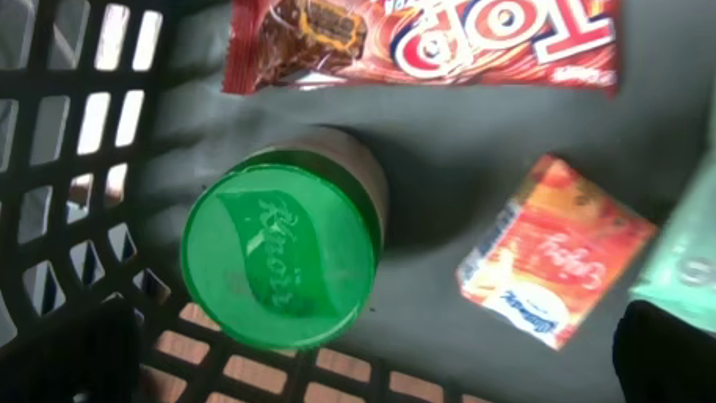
For alignment with the red snack packet seen at (406, 32), the direction of travel is right.
The left/right displacement of the orange snack packet seen at (563, 243) relative to the tool tip is three inches right.
Along where the gripper points, the separation between its tips and the orange snack packet seen at (563, 243) is four inches.
